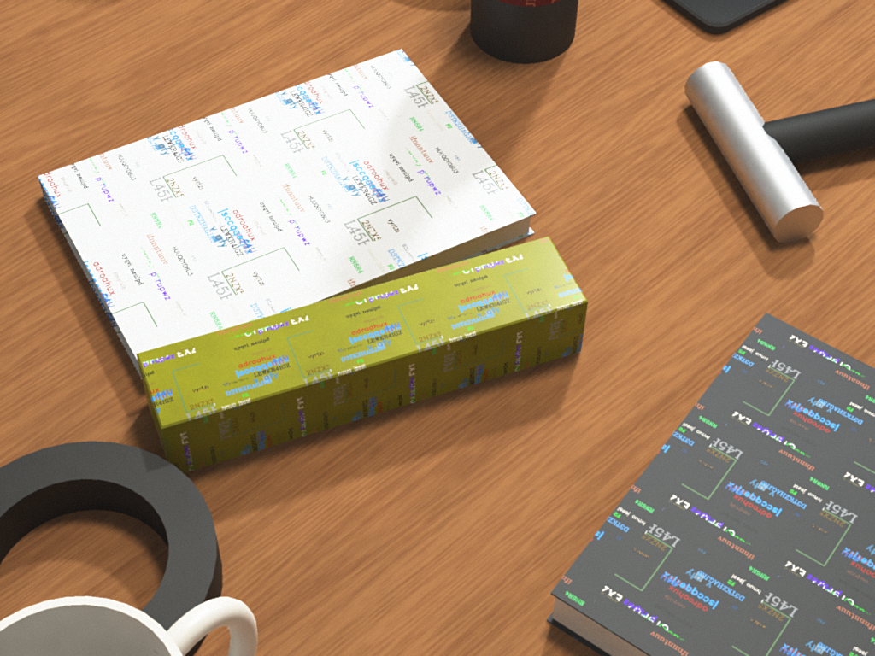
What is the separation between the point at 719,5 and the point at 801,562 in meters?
0.374

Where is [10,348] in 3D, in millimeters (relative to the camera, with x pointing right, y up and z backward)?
(-200, -9, -690)

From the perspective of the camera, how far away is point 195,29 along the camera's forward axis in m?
0.837

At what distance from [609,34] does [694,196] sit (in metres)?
0.132

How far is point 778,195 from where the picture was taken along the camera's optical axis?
0.726 metres

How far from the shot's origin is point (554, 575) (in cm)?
61.7

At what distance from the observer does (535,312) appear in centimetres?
65.9

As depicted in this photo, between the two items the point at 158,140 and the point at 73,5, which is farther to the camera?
the point at 73,5

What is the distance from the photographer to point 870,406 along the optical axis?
0.646 meters

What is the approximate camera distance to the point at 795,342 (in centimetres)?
66.8

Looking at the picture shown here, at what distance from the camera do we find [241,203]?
730 millimetres

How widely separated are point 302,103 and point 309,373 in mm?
198

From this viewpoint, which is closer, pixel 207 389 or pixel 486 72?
pixel 207 389

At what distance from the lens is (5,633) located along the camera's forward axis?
1.590ft

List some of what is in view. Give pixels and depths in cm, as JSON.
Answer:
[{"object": "book", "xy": [282, 204], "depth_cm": 73.0}]

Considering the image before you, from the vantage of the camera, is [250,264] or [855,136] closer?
[250,264]

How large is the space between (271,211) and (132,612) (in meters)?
0.285

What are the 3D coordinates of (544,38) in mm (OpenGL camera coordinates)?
(59, 159, -811)
